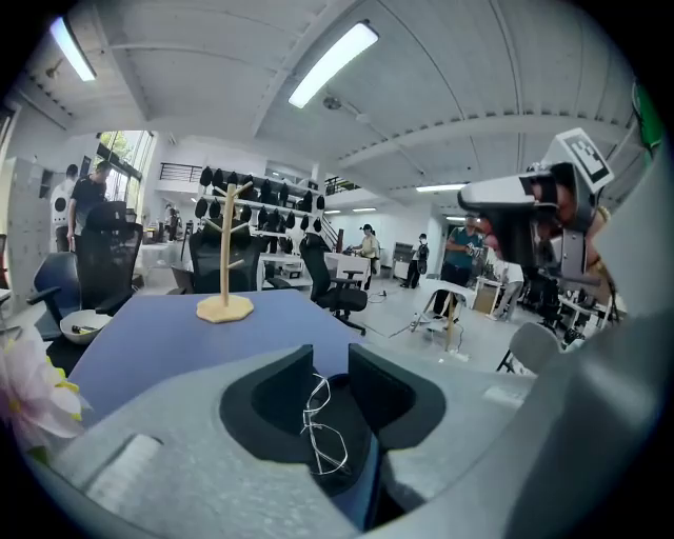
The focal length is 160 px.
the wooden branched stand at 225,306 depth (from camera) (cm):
40
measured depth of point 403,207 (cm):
493
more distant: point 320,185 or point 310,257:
point 320,185
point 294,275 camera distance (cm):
304
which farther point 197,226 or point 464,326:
point 464,326
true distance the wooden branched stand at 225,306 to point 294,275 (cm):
268
